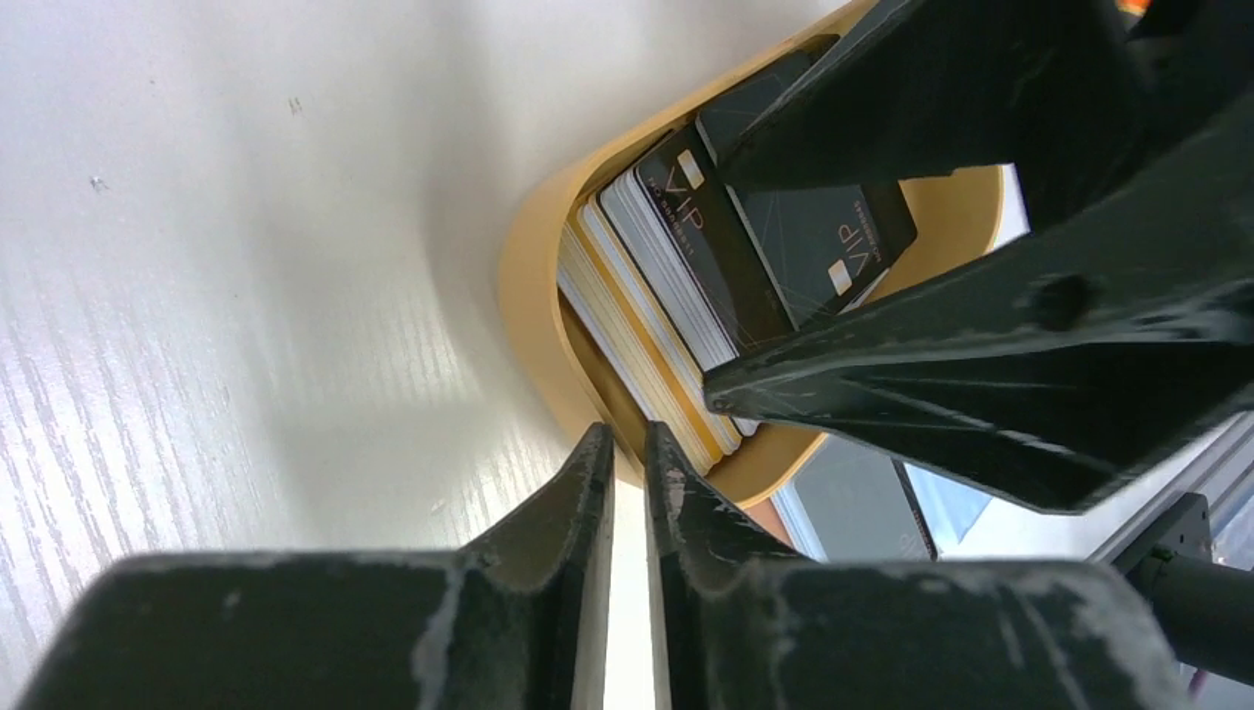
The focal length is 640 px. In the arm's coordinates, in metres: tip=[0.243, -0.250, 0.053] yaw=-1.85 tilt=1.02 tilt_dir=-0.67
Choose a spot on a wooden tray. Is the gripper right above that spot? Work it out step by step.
Wooden tray: at (956, 203)
Going straight down, the gripper lands at: (550, 424)
Offset right in the picture: about 0.147 m
Offset up in the picture: about 0.076 m
Picture right, in the arm's axes = (cos(yaw), sin(yaw)) = (cos(-1.85), sin(-1.85)) = (-0.276, -0.961)
Picture up, in the arm's axes = (-sin(yaw), cos(yaw)) = (0.961, -0.276)
Move = offset right * picture right + offset up * picture up = 0.147 * (-0.276, -0.961) + 0.076 * (0.961, -0.276) = (0.032, -0.162) m
Goal = tip + move = (0.243, -0.250) + (0.032, -0.162) = (0.275, -0.412) m
Distance to move = sqrt(0.032^2 + (-0.162)^2) = 0.165 m
Lined up (within 0.02 m)? 0.165 >= 0.02, so no
